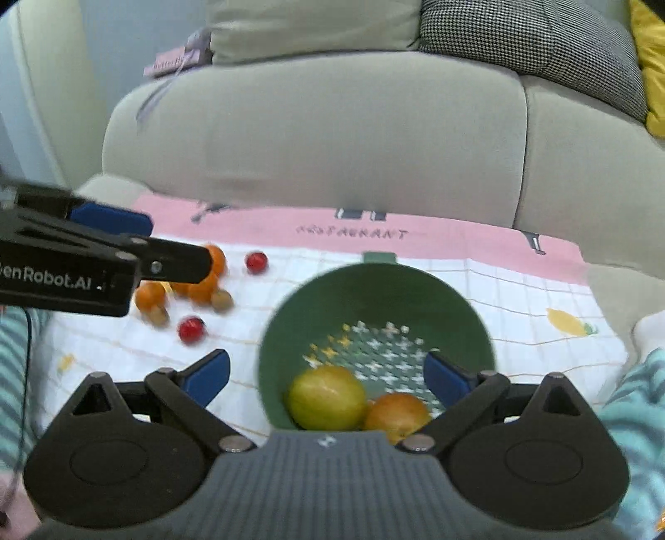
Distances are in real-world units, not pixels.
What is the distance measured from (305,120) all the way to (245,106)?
0.399 feet

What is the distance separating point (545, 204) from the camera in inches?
16.61

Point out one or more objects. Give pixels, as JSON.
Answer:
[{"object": "houndstooth cushion", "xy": [536, 50]}]

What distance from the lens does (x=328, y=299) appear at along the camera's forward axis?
30.4 centimetres

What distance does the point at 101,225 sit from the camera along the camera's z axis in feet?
0.506

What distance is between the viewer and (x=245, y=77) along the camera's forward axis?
1.565 ft

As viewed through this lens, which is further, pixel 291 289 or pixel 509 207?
pixel 509 207

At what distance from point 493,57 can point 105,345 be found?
0.761 metres

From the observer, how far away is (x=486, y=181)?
0.440 m

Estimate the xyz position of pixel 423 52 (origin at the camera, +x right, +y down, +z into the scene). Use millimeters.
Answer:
(171, -406, 427)

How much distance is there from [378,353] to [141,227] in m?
0.253

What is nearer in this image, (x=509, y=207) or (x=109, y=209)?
(x=109, y=209)

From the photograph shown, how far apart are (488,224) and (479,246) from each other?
0.286ft

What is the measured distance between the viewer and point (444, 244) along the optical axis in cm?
42.3

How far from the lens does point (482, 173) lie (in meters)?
0.436

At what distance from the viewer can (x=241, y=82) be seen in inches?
18.89

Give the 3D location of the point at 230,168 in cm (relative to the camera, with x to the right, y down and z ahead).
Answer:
(-18.6, -21.3, 54.4)

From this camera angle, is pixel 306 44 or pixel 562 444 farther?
pixel 306 44
